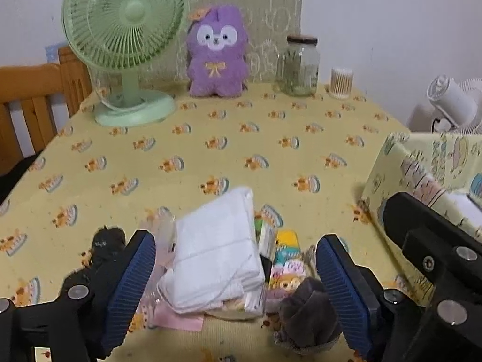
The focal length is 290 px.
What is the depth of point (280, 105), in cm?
60.4
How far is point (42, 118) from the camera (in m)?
0.682
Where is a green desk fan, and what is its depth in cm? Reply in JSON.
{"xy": [125, 3], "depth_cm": 36.5}
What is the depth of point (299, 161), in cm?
40.7
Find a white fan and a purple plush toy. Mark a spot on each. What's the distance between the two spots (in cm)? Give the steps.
White fan: pixel (474, 108), depth ≈ 61.8 cm
Purple plush toy: pixel (218, 38), depth ≈ 59.5 cm
Gap across the image ≈ 74.4 cm
Depth gap = 61.8 - 59.5 = 2.3 cm
Distance = √(gap across the image² + depth gap²) = √(74.4² + 2.3²) = 74.4 cm
